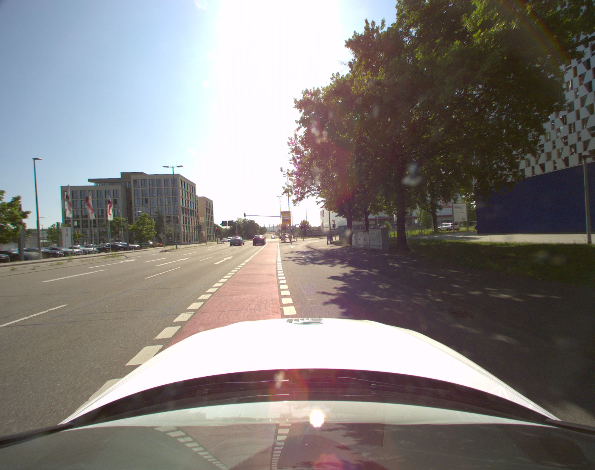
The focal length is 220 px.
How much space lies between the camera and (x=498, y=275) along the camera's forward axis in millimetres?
6580

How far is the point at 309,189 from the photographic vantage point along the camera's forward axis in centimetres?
2587

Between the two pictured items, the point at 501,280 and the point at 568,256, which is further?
the point at 568,256

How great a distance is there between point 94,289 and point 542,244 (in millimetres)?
18627

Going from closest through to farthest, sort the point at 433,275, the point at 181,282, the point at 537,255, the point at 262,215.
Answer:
the point at 433,275, the point at 181,282, the point at 537,255, the point at 262,215

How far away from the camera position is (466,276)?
666 cm

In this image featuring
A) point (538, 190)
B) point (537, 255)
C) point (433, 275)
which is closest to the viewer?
point (433, 275)

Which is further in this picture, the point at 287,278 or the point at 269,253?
the point at 269,253

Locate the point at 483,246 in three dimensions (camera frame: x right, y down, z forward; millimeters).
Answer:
(10235, 698, 12558)

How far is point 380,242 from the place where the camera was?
14846 mm

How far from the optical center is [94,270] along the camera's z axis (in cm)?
1092

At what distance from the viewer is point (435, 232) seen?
32846mm

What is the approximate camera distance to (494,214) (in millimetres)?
22202

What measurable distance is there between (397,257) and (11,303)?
13.6 metres

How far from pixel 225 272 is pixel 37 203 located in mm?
27457

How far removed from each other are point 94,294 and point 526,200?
94.2 feet

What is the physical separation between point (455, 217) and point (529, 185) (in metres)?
12.5

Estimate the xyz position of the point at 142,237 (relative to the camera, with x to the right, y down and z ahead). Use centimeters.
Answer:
(-2933, 71, 4107)

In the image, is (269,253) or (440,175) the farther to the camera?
(269,253)

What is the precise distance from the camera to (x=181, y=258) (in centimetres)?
1664

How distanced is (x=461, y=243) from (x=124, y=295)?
58.4 feet

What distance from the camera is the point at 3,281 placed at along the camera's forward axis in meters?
8.28

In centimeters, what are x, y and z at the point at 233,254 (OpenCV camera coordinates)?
(-574, 174, 1871)
